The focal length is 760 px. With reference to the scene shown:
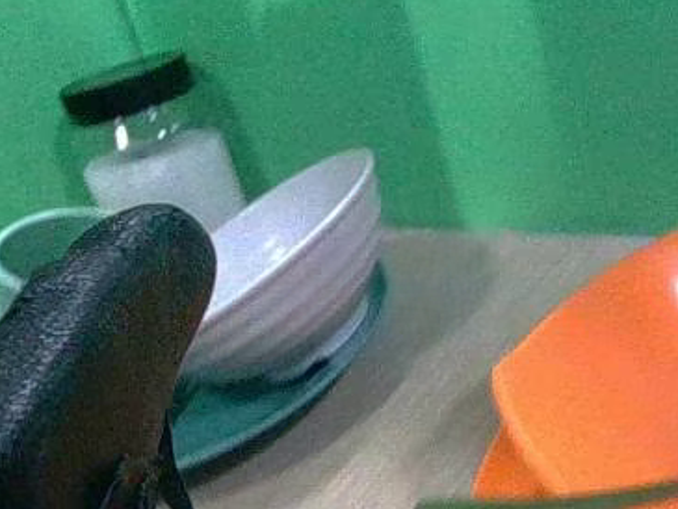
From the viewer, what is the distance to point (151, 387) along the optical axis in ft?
0.270

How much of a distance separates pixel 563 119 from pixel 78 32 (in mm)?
357

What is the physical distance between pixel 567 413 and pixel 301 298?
0.116 m

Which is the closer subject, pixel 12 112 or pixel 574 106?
pixel 574 106

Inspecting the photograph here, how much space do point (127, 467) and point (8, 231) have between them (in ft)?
1.142

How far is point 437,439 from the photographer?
0.306m

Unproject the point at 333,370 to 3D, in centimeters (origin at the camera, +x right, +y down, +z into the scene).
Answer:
(-0.2, 4.9, 32.6)

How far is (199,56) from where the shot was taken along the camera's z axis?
21.11 inches

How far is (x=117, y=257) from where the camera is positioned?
7.9 cm

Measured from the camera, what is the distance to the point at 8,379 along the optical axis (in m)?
0.064

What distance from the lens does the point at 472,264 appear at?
0.434 metres

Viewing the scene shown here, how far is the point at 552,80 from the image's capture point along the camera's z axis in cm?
39.1

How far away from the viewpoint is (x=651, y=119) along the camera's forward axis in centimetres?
37.0

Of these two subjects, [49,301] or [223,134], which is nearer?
[49,301]

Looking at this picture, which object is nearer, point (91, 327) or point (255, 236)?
point (91, 327)

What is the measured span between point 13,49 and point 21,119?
0.049 metres

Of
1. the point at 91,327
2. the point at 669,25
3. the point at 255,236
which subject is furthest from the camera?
the point at 255,236

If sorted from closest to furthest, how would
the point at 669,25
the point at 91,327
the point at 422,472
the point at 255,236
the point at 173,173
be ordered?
the point at 91,327 → the point at 422,472 → the point at 669,25 → the point at 255,236 → the point at 173,173

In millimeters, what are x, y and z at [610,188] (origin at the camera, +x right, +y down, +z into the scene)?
(149, -36, 401)

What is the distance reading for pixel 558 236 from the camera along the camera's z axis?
1.421 ft

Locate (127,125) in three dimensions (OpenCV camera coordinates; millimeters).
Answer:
(-136, -84, 488)

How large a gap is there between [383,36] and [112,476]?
40.0 centimetres

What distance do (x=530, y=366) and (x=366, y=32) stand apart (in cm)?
27.0
